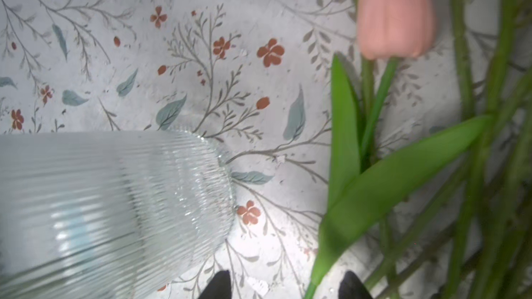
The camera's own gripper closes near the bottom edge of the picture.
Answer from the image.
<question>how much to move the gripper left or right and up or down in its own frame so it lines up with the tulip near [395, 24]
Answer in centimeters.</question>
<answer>Right by 4.8 centimetres / up by 8.5 centimetres.</answer>
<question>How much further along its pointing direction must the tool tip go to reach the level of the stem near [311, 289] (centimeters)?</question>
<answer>2.9 centimetres.</answer>
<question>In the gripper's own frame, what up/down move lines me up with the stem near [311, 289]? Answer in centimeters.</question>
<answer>Down by 4.5 centimetres.</answer>
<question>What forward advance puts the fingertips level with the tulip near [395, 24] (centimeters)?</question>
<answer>5.1 centimetres.</answer>
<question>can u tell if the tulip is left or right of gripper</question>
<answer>Right.</answer>
